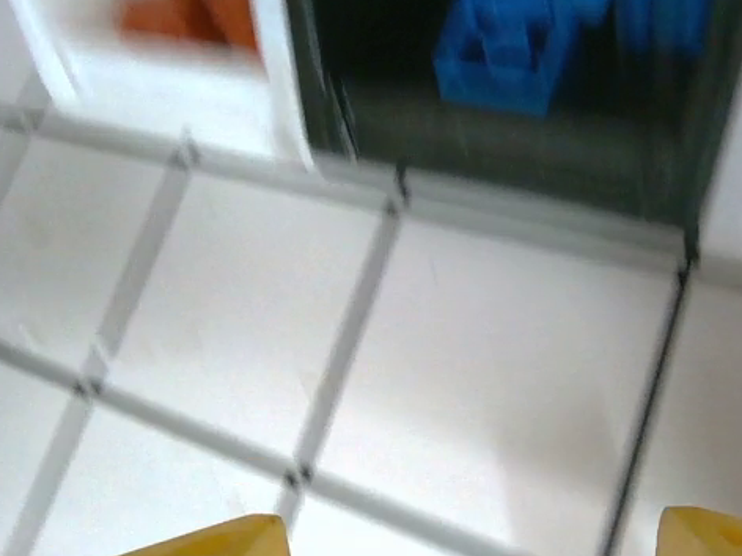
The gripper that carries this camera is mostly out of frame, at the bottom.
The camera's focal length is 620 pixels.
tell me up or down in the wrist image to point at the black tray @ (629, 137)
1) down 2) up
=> 2
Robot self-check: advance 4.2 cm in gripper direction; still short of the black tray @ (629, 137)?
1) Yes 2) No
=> 1
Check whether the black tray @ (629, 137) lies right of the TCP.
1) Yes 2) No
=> 1
